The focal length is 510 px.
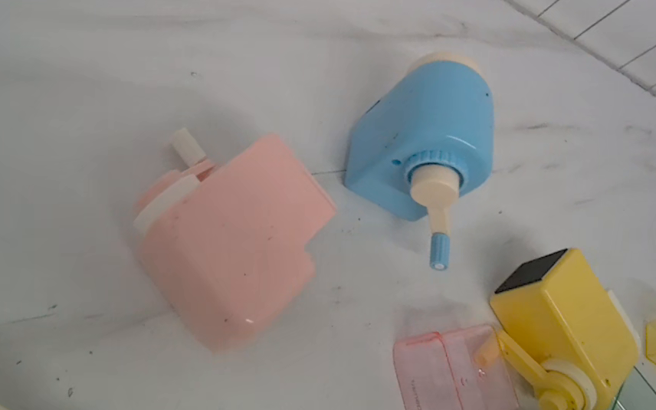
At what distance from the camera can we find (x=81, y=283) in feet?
0.740

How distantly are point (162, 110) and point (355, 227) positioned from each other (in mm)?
133

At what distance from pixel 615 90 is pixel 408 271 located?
1.242 feet

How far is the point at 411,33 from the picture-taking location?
42.2 cm

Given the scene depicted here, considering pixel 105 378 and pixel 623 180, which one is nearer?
pixel 105 378

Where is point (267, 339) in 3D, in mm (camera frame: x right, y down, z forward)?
(-32, 64, 268)

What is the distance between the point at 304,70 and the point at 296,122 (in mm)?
40

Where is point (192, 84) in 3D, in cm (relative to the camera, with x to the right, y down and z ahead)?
(-7.9, -6.6, 29.2)

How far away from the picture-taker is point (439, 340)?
0.970 feet

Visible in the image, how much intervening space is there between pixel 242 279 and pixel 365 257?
123 millimetres

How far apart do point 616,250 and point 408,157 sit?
28.6cm

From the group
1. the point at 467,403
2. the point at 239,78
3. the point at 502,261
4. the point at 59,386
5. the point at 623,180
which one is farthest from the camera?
the point at 623,180

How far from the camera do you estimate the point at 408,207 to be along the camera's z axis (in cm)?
32.9

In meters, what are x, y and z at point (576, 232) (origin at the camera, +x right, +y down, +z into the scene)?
(0.204, 0.020, 0.455)

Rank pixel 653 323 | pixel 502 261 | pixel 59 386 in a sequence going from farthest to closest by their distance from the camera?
1. pixel 653 323
2. pixel 502 261
3. pixel 59 386

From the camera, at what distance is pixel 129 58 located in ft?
0.897

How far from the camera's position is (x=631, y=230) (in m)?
0.502

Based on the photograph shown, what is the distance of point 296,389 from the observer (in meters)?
0.269

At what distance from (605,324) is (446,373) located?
129 mm

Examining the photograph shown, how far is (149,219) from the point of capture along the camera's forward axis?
0.213m

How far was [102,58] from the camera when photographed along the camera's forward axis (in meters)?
0.265

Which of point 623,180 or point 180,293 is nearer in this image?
point 180,293

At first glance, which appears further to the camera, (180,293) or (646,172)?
(646,172)
